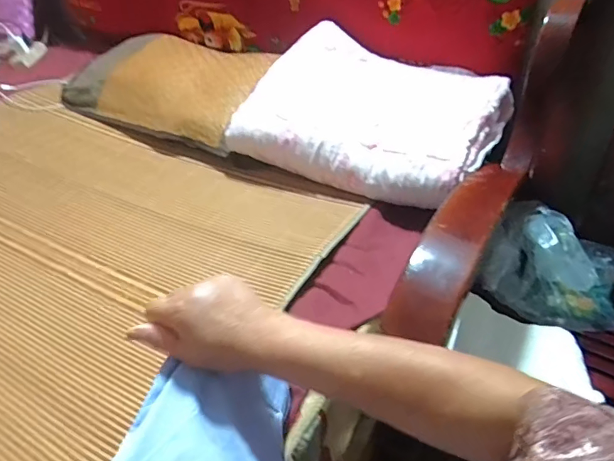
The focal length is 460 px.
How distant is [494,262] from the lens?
780mm

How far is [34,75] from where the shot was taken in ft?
4.343

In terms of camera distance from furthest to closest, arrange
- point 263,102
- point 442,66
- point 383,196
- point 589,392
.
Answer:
1. point 442,66
2. point 263,102
3. point 383,196
4. point 589,392

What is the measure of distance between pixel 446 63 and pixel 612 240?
467mm

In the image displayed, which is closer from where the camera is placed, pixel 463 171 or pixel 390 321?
pixel 390 321

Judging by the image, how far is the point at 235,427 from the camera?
1.352ft

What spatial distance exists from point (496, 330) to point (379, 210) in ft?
0.837

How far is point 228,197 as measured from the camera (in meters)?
0.821

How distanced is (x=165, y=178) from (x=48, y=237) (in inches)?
9.07

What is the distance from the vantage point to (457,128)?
2.460ft

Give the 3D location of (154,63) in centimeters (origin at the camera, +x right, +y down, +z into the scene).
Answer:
(-35.7, -39.2, 107.8)

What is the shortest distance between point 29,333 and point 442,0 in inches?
35.11

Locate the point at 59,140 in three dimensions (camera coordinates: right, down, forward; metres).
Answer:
(-0.554, -0.202, 1.029)

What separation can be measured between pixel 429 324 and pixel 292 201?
1.225 ft

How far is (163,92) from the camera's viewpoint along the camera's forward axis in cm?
101.5

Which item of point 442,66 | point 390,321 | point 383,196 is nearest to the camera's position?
point 390,321

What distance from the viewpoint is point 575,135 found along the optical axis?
2.822ft

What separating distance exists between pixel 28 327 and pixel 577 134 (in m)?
0.971

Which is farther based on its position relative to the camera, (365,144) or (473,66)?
(473,66)

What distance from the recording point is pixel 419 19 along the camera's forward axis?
90.9 centimetres

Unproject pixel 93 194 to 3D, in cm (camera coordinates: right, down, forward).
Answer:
(-39.9, -6.7, 85.7)

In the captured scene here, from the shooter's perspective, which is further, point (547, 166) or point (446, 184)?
point (547, 166)

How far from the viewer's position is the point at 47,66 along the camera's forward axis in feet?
4.384
